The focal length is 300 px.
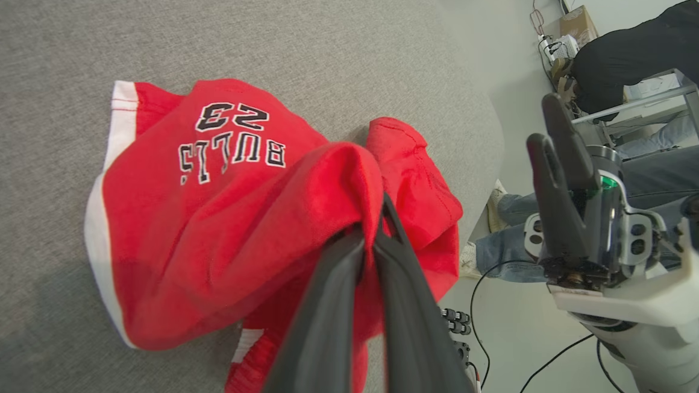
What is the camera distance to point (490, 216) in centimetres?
109.9

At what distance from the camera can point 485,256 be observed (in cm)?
85.0

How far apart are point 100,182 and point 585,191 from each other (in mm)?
297

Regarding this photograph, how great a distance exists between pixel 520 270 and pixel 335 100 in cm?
75.1

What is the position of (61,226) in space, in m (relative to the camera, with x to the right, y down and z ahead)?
(-0.138, 0.015, 0.139)

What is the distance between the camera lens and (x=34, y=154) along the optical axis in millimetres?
137

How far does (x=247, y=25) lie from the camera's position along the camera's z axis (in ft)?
0.742

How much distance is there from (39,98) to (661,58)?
100.97 inches

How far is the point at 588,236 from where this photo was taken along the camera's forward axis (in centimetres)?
16.2

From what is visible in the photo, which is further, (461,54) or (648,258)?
(461,54)

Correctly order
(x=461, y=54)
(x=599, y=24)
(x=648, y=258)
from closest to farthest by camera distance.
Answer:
1. (x=648, y=258)
2. (x=461, y=54)
3. (x=599, y=24)

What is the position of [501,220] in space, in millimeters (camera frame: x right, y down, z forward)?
(555, 87, 1056)

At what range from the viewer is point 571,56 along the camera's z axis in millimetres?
2117

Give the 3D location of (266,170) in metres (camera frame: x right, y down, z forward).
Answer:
(-0.038, -0.012, 0.137)

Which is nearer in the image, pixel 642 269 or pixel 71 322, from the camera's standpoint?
pixel 71 322

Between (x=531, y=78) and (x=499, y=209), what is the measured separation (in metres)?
1.459

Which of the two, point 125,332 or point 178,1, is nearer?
point 125,332

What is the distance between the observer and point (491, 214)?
1097 mm

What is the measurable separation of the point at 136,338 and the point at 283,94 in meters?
0.182

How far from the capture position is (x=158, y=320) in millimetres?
128

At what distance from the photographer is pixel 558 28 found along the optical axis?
2651mm

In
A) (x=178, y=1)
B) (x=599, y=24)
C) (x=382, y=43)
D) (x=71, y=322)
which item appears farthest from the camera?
(x=599, y=24)

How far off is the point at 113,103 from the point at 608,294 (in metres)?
0.306
